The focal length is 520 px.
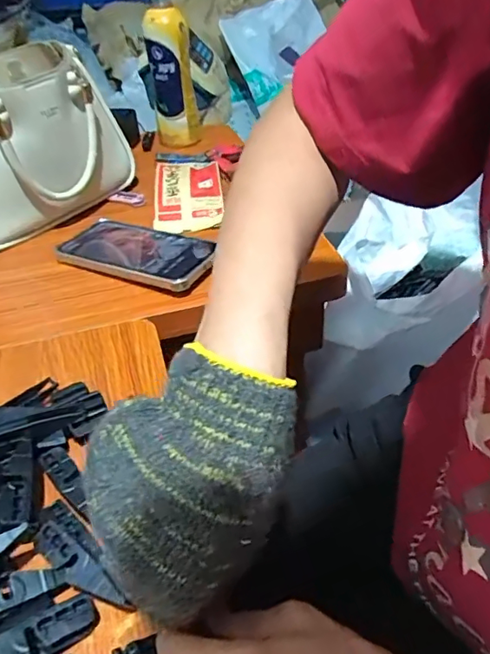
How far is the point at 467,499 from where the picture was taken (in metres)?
0.225

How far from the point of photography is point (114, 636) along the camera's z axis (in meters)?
0.275

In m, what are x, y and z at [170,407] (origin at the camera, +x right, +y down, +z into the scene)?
(-0.033, 0.036, 0.237)

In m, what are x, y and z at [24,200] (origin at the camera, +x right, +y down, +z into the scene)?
(-0.237, -0.138, 0.569)

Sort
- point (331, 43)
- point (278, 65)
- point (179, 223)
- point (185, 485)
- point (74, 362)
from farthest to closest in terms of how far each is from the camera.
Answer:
point (278, 65)
point (179, 223)
point (74, 362)
point (331, 43)
point (185, 485)

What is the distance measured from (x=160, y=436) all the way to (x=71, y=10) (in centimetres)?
236.8

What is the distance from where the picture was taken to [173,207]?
61.1 centimetres

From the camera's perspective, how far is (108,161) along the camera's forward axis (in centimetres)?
63.3

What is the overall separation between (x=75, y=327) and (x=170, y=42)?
1.531 feet

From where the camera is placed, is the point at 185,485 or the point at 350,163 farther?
the point at 350,163

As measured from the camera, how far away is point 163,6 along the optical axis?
693 mm

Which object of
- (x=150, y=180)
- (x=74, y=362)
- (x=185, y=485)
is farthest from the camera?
(x=150, y=180)

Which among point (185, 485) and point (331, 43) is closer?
point (185, 485)

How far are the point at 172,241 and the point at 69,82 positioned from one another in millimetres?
204

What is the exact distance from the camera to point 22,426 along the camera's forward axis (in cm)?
35.0

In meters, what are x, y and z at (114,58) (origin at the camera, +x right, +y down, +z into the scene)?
(-0.467, -0.960, 1.846)

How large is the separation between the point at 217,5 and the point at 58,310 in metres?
1.741

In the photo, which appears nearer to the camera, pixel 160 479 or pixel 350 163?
pixel 160 479

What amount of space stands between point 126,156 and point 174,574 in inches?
22.01

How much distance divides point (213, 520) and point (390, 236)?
0.540 m

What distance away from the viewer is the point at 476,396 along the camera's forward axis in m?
0.216

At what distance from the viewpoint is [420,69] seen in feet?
0.750

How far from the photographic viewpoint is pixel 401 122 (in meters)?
0.253
